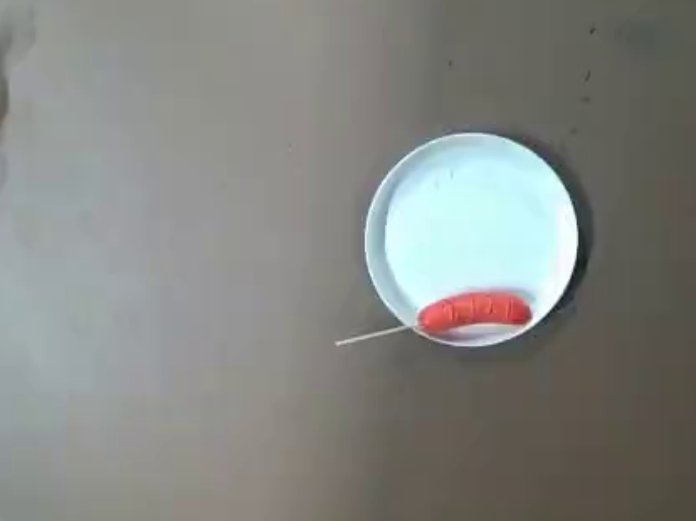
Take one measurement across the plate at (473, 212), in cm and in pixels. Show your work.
Physical size ≈ 18.5 cm
Opposite edges: (471, 133), (471, 345)
Size in pixels = 345 - 133 = 212 px
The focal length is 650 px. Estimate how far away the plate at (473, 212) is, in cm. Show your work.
Depth = focal length * physical size / size in pixels = 650 * 18.5 / 212 = 56.7 cm
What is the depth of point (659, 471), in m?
0.610
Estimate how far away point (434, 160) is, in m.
0.566
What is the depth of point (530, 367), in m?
0.597
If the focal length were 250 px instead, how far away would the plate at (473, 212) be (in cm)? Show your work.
Depth = focal length * physical size / size in pixels = 250 * 18.5 / 212 = 21.8 cm
